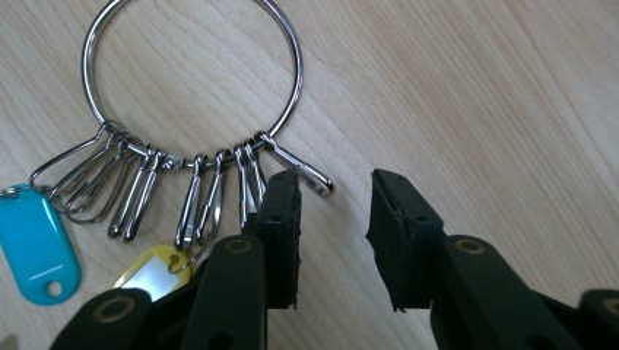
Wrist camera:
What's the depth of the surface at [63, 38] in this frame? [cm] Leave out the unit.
12.8
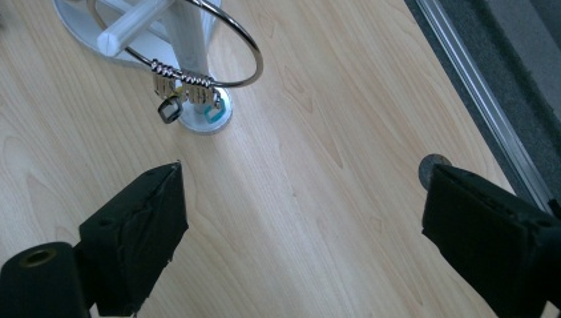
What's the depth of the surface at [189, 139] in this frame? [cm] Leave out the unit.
30.0
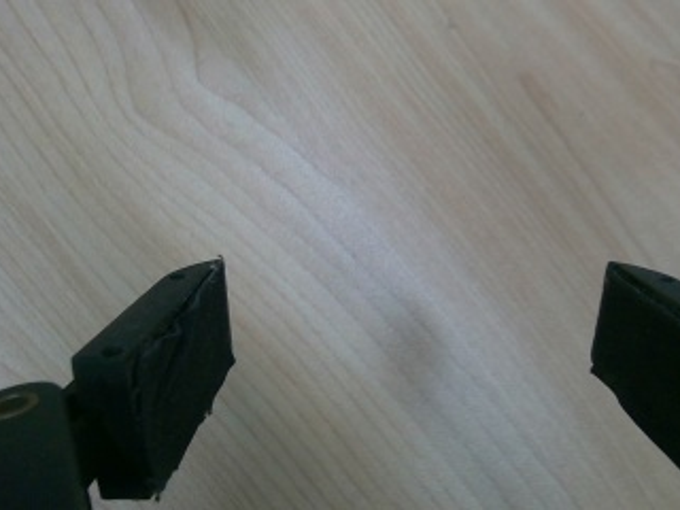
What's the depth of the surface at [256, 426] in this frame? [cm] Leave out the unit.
15.6
